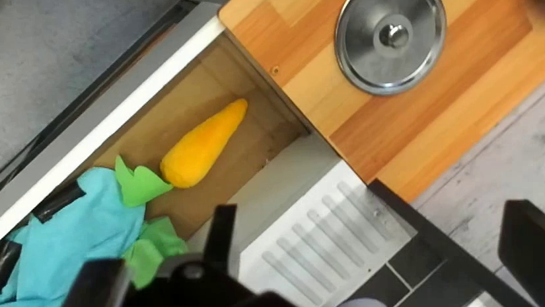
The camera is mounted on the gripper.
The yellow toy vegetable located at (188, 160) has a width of 0.034 meters.
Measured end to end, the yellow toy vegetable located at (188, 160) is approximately 0.104 meters.
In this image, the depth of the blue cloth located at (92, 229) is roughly 0.438 meters.
